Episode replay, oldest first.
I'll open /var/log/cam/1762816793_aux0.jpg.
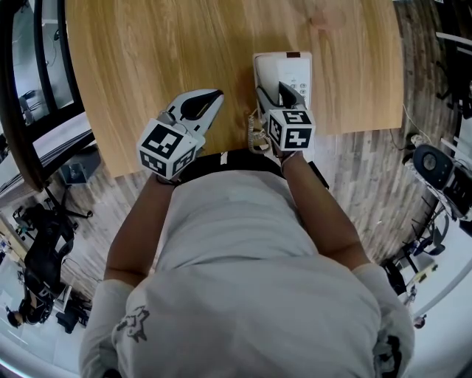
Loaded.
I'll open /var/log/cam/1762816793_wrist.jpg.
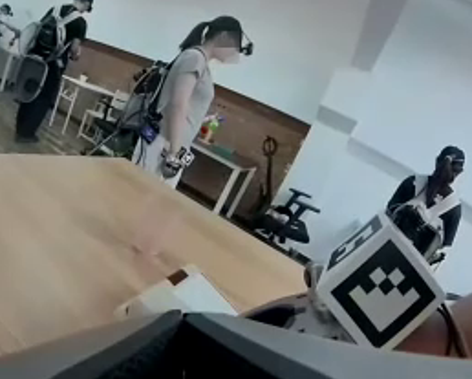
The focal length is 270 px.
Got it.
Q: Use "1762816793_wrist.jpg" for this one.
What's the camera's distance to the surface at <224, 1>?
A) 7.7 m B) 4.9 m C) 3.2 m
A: C
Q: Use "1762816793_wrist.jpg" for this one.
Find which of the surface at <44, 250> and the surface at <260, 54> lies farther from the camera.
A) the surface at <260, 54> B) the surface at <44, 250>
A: A
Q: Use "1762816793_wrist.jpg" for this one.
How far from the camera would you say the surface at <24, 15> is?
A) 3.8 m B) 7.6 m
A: A
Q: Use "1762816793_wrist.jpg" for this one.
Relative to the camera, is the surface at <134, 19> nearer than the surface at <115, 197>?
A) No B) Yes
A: A
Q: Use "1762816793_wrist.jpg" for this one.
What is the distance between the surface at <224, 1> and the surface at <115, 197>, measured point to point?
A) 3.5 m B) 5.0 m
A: A
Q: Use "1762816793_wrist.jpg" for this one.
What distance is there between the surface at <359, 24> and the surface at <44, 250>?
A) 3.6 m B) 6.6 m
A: A
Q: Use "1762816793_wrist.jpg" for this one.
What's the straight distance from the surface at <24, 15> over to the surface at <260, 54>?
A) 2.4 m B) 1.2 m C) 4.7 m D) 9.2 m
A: C
